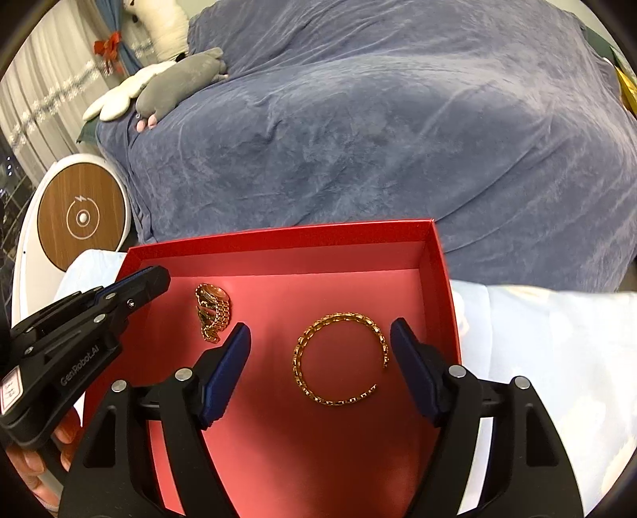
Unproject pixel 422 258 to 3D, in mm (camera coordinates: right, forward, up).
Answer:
(69, 154, 0)

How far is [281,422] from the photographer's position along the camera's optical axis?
125 mm

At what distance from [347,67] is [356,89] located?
0.473 ft

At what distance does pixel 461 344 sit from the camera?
12.7 centimetres

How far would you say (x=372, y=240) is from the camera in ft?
0.493

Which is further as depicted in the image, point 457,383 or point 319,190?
point 319,190

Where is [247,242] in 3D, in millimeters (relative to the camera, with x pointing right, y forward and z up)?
(-48, 161, 11)

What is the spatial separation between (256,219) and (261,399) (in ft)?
2.250

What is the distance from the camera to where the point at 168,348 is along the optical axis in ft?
0.537

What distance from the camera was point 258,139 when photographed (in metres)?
0.566

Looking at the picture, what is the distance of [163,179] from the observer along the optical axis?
742mm

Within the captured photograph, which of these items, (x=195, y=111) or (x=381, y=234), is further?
(x=195, y=111)

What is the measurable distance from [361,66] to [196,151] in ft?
1.744

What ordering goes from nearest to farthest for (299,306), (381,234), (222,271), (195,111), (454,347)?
(454,347) < (381,234) < (299,306) < (222,271) < (195,111)

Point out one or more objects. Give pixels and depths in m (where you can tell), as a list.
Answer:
- bunched gold link chain [213,311]
- gold chain bracelet [339,359]
- round wooden-faced disc [82,211]
- open red box [286,240]: 0.157 m

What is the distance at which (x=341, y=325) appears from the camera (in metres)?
0.153

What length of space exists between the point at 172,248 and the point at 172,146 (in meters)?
0.688

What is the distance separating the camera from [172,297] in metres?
0.189
